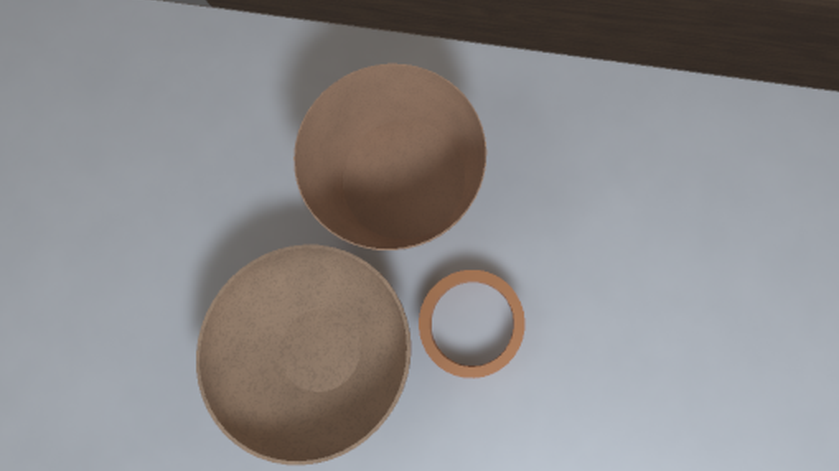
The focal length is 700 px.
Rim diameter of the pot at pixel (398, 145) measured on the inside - 16cm
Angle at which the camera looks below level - 80°
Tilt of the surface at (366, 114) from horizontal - 75°
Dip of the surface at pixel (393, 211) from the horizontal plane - 0°
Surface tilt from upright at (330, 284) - 55°
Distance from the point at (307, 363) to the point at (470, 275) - 17cm
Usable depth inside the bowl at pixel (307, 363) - 6cm
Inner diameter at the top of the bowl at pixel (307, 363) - 17cm
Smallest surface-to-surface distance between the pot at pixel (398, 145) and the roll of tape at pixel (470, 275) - 4cm
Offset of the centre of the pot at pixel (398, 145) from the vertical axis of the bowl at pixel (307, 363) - 18cm
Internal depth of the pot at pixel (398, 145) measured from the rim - 9cm
